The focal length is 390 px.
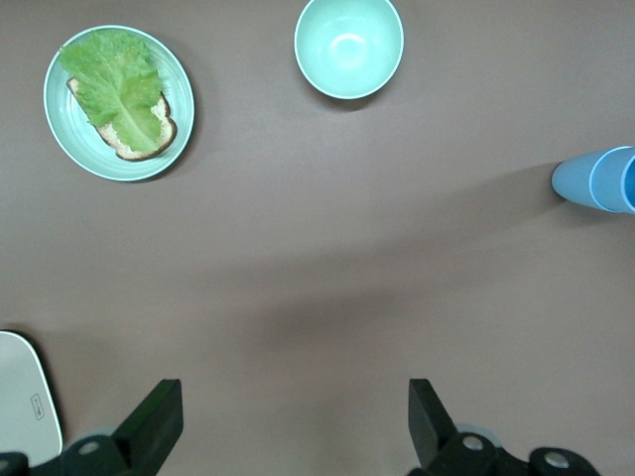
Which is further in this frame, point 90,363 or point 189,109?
point 90,363

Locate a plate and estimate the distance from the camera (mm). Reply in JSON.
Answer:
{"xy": [60, 119], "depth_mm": 521}

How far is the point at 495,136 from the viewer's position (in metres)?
0.541

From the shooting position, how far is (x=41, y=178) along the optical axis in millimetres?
550

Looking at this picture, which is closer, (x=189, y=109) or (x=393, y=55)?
(x=393, y=55)

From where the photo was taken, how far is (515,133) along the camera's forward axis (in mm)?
540

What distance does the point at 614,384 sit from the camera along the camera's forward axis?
23.89 inches

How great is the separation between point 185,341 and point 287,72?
0.426 metres

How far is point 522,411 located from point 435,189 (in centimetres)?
38.8

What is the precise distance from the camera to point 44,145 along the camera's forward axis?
0.542 meters

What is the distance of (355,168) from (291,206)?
0.353ft

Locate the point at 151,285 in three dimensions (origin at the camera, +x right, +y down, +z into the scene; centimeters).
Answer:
(-25.5, 6.5, 57.8)

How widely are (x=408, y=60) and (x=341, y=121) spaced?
0.121m

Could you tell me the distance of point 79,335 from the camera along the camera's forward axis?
59.1 cm

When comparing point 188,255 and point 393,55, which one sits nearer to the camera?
point 393,55

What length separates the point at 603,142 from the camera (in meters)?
0.542

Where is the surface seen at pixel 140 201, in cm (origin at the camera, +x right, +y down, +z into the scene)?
(-26.2, -5.9, 55.6)

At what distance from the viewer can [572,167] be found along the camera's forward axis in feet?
1.661
